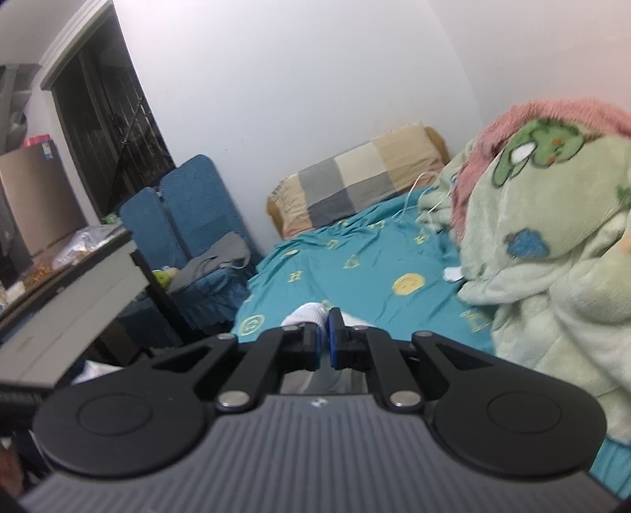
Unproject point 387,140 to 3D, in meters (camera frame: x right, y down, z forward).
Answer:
(0.268, -0.427, 1.120)

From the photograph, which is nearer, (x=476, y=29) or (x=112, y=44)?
(x=476, y=29)

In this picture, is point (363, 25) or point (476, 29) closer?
point (476, 29)

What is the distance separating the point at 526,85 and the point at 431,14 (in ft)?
2.126

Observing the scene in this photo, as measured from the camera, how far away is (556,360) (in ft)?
0.706

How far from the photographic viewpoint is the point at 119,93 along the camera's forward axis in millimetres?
1386

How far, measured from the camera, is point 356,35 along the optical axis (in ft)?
3.621

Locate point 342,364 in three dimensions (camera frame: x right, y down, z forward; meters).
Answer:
(0.007, 0.040, 0.093)

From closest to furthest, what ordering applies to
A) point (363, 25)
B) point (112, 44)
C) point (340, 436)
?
point (340, 436)
point (363, 25)
point (112, 44)

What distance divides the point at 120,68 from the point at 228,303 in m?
1.678

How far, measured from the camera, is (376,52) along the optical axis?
1128mm

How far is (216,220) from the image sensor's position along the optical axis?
4.867ft

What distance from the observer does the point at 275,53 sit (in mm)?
1174

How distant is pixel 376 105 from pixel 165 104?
1121 mm

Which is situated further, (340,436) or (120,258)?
(120,258)

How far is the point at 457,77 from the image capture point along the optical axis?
1.120 metres

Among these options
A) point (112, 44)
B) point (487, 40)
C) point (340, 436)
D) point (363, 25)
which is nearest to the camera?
point (340, 436)

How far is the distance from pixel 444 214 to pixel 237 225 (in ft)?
3.617

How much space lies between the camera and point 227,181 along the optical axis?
1.457 meters

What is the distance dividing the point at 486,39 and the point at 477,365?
122.3cm

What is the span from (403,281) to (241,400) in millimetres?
572

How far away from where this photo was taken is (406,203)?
931 millimetres

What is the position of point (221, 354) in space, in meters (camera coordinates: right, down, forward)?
(-0.028, 0.031, 0.077)
